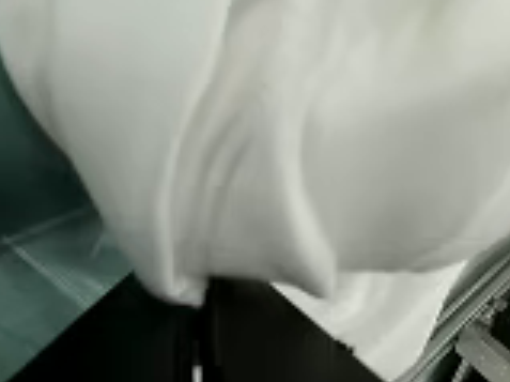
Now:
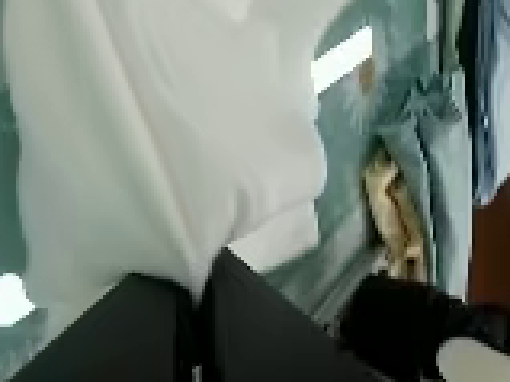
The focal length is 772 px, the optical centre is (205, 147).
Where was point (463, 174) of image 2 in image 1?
out of view
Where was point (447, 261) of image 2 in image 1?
out of view
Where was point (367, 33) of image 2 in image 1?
out of view
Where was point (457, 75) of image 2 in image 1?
out of view
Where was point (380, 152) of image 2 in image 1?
out of view
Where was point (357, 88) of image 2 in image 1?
out of view
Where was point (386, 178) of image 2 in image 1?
out of view
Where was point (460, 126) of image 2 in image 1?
out of view
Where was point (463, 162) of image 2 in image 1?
out of view
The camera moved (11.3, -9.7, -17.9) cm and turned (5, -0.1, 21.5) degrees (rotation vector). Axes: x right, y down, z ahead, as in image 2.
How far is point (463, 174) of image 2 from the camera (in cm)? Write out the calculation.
Match in image 1: out of view, so can't triangulate
Depth by eye ~ 86.1 cm
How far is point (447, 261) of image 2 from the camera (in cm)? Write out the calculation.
Match in image 1: out of view, so can't triangulate
Depth by eye ~ 82.6 cm
